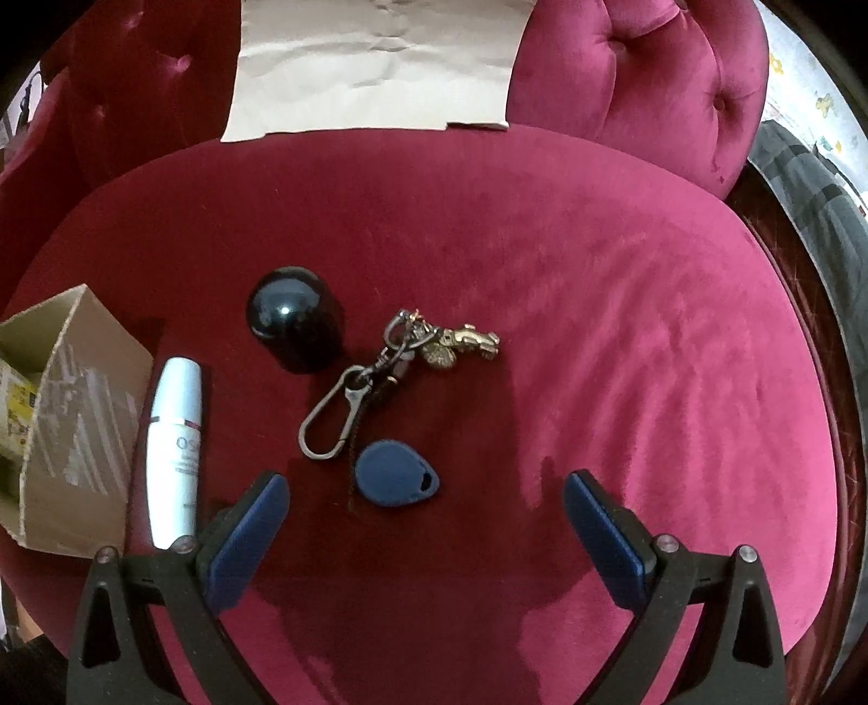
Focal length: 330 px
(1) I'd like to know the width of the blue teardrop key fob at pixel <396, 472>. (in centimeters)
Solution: 3.2
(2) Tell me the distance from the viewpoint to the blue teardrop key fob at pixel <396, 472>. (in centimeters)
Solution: 12.6
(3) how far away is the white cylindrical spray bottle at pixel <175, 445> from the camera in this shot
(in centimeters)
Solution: 10.8
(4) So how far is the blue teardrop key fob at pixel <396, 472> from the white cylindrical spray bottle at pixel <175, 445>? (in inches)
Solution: 3.8
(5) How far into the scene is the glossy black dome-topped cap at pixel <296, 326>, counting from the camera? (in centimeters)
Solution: 12.0
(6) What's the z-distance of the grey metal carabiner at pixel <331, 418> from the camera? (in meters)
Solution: 0.138
